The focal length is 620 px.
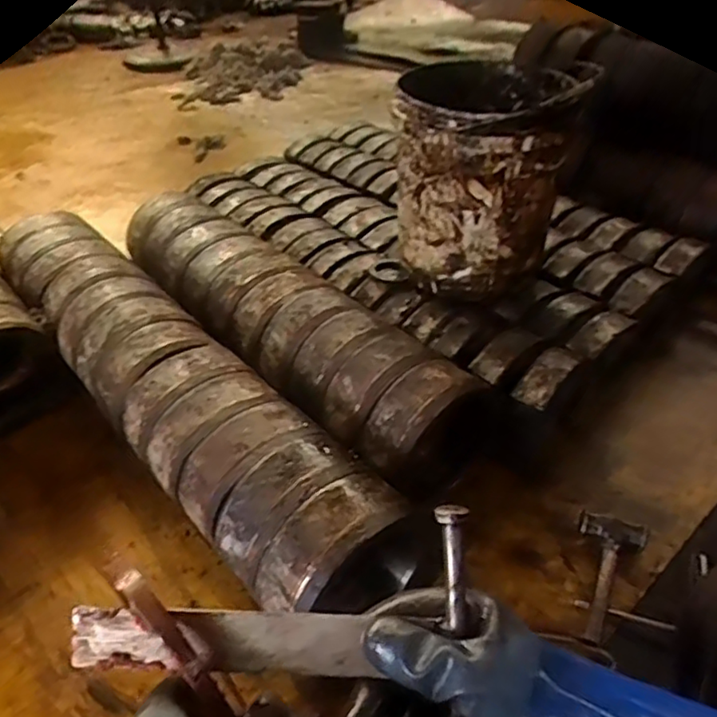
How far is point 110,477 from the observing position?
3.550ft

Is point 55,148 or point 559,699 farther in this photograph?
point 55,148

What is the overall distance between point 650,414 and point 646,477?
166 millimetres

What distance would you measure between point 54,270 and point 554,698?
1124 millimetres

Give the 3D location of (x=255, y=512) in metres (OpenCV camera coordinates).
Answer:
(-0.127, 0.191, 0.767)

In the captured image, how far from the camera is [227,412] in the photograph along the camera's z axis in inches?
34.16

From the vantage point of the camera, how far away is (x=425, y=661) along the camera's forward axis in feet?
1.074

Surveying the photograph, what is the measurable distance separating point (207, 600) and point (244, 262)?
0.589m

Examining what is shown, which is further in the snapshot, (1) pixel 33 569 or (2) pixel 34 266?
(2) pixel 34 266

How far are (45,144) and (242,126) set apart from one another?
2.348 ft

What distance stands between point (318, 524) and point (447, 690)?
1.369ft

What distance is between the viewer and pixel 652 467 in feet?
3.435

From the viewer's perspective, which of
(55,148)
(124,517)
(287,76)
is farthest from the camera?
(287,76)

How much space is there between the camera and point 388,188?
1.420 m

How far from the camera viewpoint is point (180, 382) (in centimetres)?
93.2

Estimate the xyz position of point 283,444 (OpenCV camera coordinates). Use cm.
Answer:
(-10.0, 11.4, 82.3)

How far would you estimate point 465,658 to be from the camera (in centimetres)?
32.2

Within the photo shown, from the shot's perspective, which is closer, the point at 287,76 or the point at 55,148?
the point at 55,148

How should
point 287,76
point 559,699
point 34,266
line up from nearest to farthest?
1. point 559,699
2. point 34,266
3. point 287,76

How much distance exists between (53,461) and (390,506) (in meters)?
0.695

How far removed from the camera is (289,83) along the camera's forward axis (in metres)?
2.449

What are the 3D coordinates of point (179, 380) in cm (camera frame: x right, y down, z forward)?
(-27.0, 3.3, 93.4)

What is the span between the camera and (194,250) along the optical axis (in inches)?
46.90
